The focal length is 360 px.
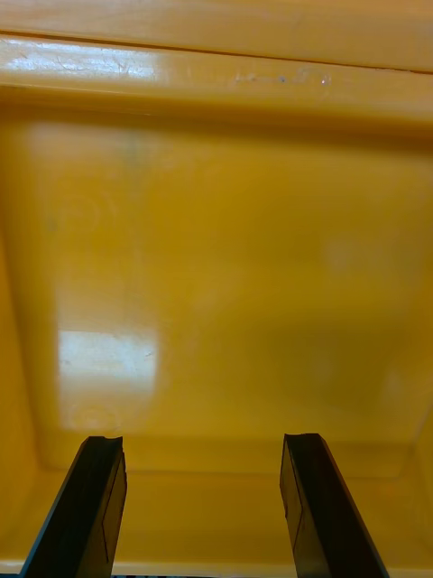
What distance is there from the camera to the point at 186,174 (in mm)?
195

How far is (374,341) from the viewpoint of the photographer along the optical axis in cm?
24.1

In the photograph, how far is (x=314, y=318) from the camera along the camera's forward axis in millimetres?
233

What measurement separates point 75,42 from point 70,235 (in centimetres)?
11.2

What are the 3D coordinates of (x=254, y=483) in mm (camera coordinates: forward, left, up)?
(287, -38, -166)

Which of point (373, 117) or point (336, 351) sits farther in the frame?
point (336, 351)

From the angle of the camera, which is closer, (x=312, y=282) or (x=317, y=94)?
(x=317, y=94)

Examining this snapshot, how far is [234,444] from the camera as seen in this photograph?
27.7 cm

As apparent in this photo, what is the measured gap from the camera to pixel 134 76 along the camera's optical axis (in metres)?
0.119

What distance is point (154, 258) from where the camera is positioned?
8.43 inches

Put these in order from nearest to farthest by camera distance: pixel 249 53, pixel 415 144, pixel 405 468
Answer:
pixel 249 53 < pixel 415 144 < pixel 405 468

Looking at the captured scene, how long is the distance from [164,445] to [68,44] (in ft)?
0.861

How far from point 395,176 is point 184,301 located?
0.142 m

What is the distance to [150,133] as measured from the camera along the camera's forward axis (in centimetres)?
18.6

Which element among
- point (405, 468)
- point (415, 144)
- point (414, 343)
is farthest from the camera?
point (405, 468)

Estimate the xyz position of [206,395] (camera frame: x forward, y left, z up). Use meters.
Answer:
(0.257, 0.001, -0.083)

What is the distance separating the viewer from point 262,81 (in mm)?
120

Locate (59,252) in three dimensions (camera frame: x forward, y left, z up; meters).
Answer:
(0.212, 0.089, 0.017)

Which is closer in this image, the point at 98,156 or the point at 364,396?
the point at 98,156

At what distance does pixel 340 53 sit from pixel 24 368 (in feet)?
0.838

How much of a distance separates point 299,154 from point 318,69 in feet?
0.239

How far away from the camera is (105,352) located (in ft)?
0.792

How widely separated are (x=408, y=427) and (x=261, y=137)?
0.802 ft
